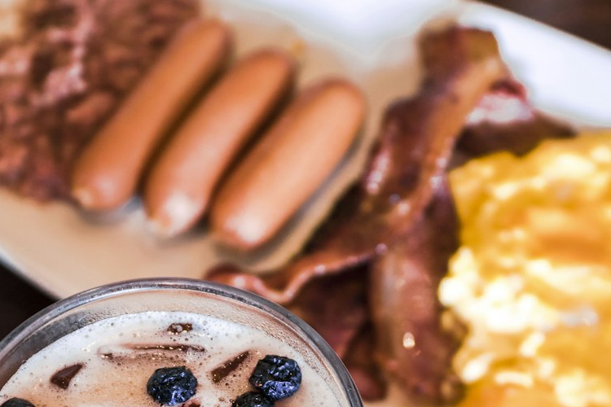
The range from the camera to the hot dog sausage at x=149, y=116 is 536 millimeters.
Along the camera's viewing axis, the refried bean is 559 millimeters out.
